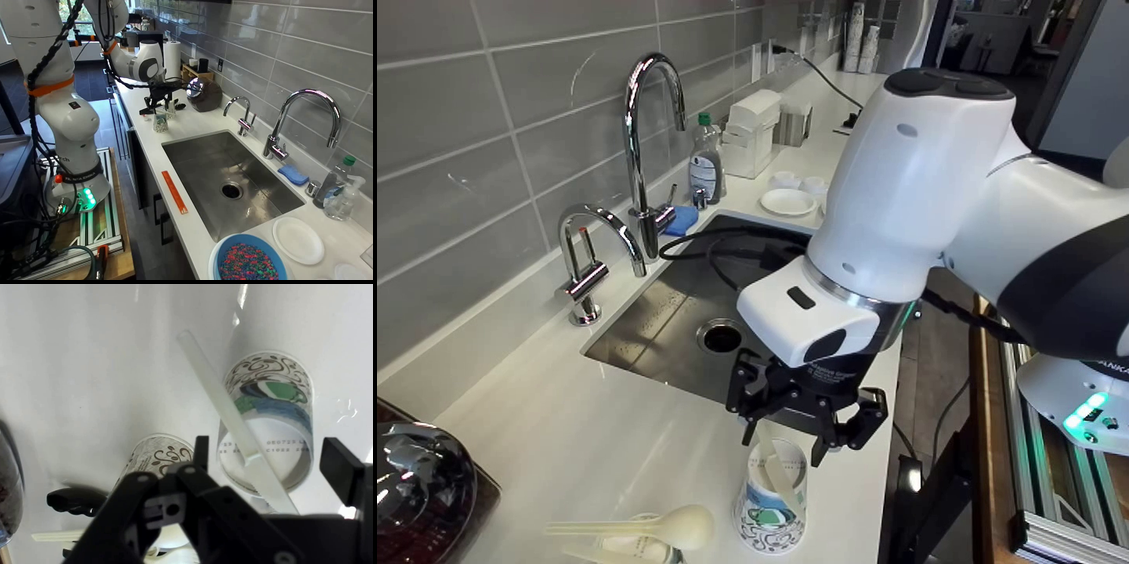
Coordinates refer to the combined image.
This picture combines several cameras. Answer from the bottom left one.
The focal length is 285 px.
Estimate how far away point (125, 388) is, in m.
0.304
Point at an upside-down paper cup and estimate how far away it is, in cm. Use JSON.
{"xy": [283, 391], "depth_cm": 19.6}
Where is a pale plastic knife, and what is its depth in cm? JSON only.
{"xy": [230, 412], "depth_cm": 16.4}
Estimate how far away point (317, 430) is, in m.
0.290
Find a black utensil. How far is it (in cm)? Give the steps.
Position in the image: (75, 501)
Edges: (74, 514), (77, 487)
Apparent size = sqrt((77 - 74)^2 + (514 - 487)^2) = 27 px
Real size: about 3.6 cm
Depth = focal length * real size / apparent size = 285 * 3.6 / 27 = 38.0 cm
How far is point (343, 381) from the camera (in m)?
0.263
